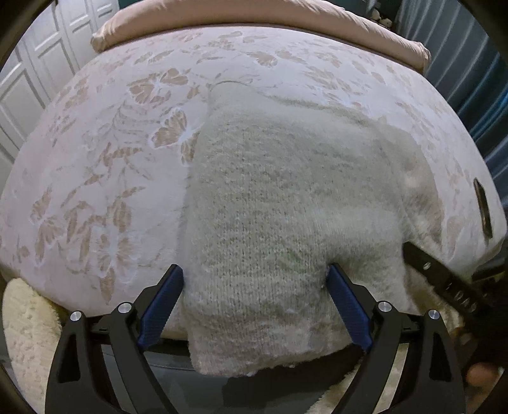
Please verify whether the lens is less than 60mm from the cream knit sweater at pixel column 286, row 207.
no

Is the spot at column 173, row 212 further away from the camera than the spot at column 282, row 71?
no

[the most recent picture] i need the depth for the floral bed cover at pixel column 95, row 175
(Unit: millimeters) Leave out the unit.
186

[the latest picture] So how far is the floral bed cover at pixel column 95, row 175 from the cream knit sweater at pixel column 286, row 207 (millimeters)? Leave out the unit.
241

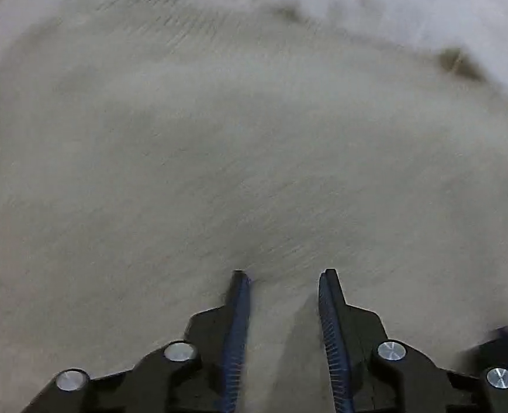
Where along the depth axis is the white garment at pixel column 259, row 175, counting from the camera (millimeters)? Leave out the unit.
159

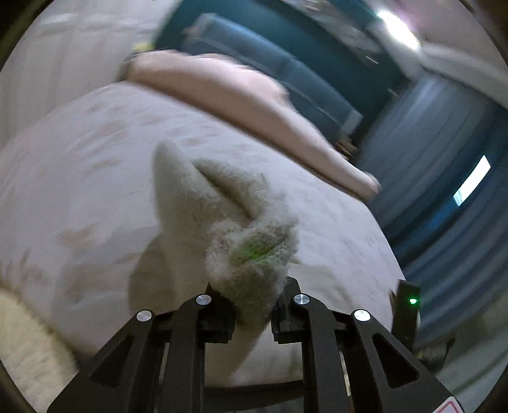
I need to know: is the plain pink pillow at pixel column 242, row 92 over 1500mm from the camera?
no

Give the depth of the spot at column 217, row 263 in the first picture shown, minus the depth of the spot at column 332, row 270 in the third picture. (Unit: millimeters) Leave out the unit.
-383

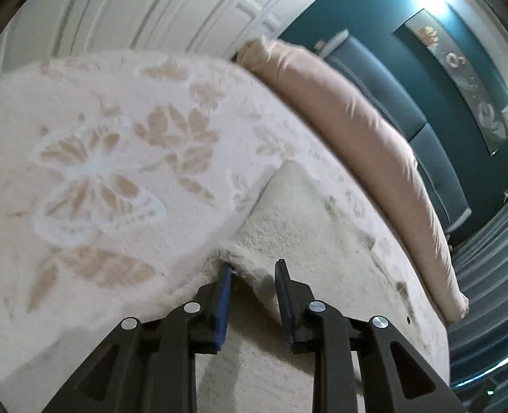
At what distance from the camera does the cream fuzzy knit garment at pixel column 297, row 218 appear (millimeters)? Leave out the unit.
200

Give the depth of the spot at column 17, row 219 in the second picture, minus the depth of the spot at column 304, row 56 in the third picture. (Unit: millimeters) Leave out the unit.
-1256

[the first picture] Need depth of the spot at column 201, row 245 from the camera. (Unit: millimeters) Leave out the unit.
107

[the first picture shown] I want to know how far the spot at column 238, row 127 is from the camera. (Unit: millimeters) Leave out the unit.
133

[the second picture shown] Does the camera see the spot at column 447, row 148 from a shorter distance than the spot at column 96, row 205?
no

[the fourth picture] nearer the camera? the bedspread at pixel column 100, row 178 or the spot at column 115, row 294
spot at column 115, row 294

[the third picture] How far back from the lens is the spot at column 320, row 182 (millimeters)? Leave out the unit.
989

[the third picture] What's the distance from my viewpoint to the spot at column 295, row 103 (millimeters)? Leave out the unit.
1609

